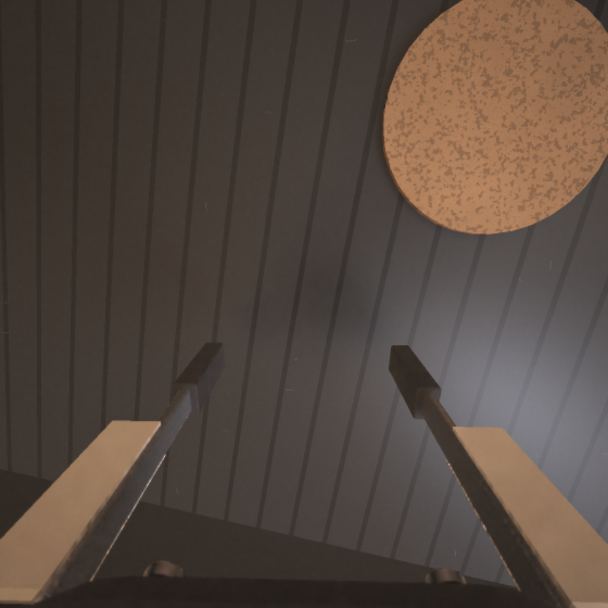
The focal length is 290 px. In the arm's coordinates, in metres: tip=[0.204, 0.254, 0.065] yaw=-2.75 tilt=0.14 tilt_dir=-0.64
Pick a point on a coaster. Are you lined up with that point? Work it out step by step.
Coaster: at (498, 113)
Where the gripper would land: (310, 337)
Gap right in the image ≈ 0.084 m
Gap up in the image ≈ 0.109 m
Image right, in the arm's axes = (cos(yaw), sin(yaw)) = (cos(-2.75), sin(-2.75)) = (-0.924, -0.382)
Image up, in the arm's axes = (-sin(yaw), cos(yaw)) = (0.382, -0.924)
Move = gap right * image right + gap up * image up = 0.084 * (-0.924, -0.382) + 0.109 * (0.382, -0.924) = (-0.036, -0.133) m
Goal = tip + move = (0.204, 0.254) + (-0.036, -0.133) = (0.168, 0.121) m
Distance to move = sqrt((-0.036)^2 + (-0.133)^2) = 0.138 m
Lined up (within 0.02 m)? 0.138 >= 0.02, so no
